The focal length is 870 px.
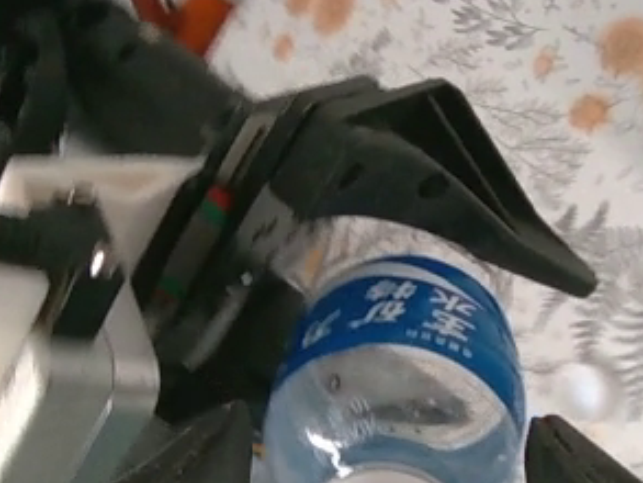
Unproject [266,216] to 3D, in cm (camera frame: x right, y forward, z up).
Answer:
(-1.3, 20.7, 0.6)

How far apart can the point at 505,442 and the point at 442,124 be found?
0.102m

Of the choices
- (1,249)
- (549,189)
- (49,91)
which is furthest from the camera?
(549,189)

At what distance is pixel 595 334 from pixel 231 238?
28.8cm

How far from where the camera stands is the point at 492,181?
26.5 centimetres

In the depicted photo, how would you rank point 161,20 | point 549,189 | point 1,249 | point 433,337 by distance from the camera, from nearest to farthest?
1. point 1,249
2. point 433,337
3. point 549,189
4. point 161,20

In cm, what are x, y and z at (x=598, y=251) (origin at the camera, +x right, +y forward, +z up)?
(14.4, 44.1, -0.5)

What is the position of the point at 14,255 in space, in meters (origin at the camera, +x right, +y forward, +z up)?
(-0.050, 0.147, -0.003)

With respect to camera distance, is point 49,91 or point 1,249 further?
point 49,91

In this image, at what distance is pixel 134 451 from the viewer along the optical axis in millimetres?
192

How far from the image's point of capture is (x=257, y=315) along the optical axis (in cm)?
26.1

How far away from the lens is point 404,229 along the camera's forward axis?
0.775 ft

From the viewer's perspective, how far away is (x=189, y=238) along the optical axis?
20.2cm

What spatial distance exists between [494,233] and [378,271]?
4.0cm

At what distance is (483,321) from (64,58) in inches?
4.95

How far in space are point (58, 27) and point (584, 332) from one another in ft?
1.001

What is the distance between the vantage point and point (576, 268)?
25.2 centimetres

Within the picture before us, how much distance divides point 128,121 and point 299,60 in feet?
1.425

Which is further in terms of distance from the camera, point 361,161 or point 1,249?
point 361,161

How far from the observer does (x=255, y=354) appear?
251 millimetres

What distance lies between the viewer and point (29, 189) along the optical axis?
16.3 cm

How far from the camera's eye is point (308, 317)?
20.6cm

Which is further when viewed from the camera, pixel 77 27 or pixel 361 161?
pixel 77 27
